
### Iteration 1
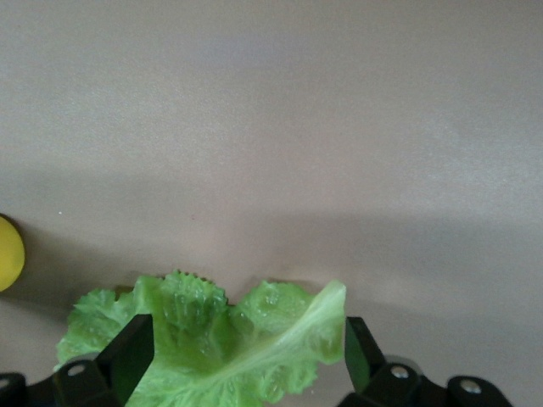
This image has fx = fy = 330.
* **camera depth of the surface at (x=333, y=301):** 13.9 cm
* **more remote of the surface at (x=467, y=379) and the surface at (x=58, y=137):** the surface at (x=58, y=137)

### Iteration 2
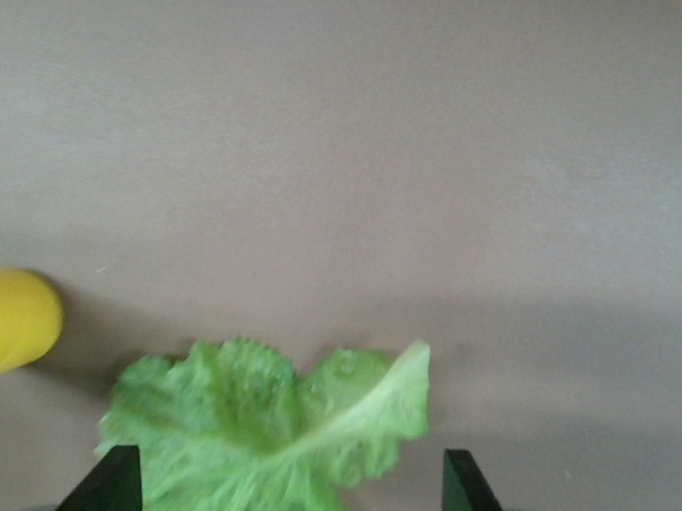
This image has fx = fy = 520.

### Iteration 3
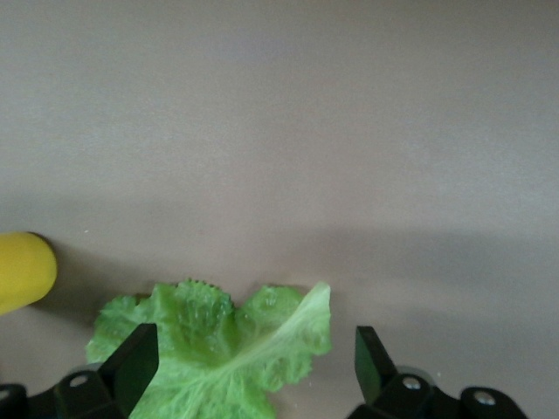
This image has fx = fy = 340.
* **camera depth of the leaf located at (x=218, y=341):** 20.7 cm
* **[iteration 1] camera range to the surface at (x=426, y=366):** 18.7 cm
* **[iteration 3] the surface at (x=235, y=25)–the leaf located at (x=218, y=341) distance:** 19.5 cm
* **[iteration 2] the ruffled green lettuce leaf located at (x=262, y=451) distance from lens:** 22.8 cm
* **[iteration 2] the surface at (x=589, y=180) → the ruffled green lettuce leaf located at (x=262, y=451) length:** 19.3 cm
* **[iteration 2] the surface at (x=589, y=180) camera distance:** 23.8 cm
